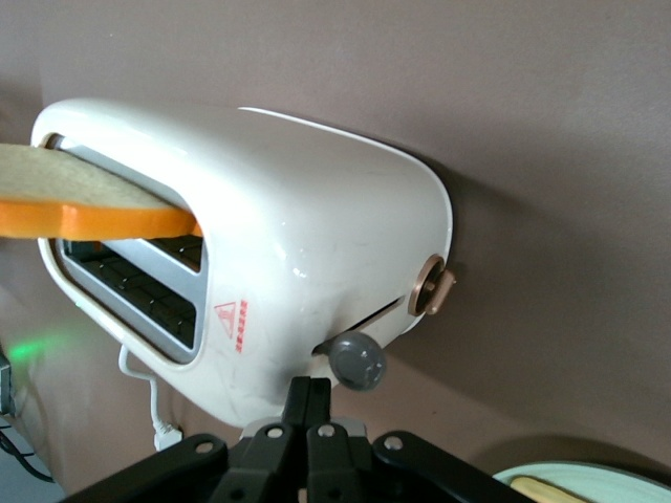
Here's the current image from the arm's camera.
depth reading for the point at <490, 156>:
25 cm
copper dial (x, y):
<431, 285>
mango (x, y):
Not found
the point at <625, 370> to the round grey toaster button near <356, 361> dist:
18 cm
